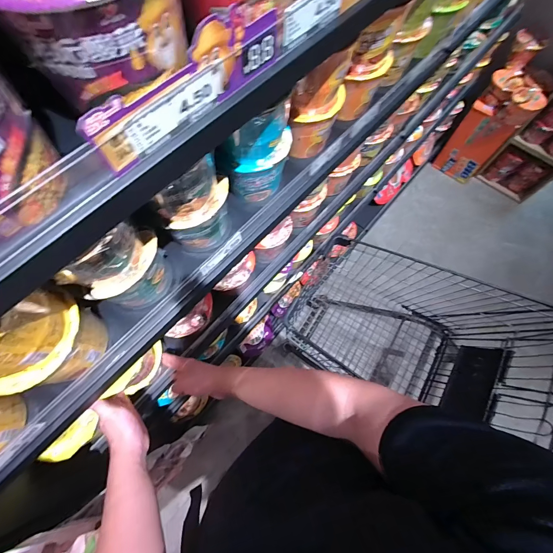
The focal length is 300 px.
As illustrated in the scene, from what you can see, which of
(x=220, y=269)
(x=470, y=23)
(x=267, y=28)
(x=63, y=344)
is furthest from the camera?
(x=470, y=23)

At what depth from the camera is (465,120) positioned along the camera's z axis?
4.572 ft

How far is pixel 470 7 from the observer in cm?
64.8

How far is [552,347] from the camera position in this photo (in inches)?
25.44

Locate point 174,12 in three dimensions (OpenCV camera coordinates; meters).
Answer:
(-0.070, -0.183, 0.202)

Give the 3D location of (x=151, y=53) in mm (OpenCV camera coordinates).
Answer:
(-87, -156, 205)

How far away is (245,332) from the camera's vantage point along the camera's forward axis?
3.336ft

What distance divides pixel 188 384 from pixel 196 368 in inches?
1.15

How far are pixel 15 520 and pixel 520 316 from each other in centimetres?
113.7

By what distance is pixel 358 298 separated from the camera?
42.31 inches

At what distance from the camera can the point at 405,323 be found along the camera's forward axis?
1.019 meters

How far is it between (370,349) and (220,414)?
0.663 m

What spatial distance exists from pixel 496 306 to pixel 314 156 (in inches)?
24.51

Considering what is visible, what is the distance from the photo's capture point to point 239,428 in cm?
120.9

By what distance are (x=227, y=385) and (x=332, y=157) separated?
1.532ft

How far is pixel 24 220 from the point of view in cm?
22.0

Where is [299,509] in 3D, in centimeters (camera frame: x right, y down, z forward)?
(2.4, 23.9, 31.2)

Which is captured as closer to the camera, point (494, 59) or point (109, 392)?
point (109, 392)

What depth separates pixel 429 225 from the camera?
1627 mm

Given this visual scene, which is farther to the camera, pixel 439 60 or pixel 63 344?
pixel 439 60

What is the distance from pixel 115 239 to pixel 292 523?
34.7 cm

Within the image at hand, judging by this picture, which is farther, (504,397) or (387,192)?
(387,192)

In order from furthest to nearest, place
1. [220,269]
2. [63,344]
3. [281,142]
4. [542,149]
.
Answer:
1. [542,149]
2. [220,269]
3. [281,142]
4. [63,344]
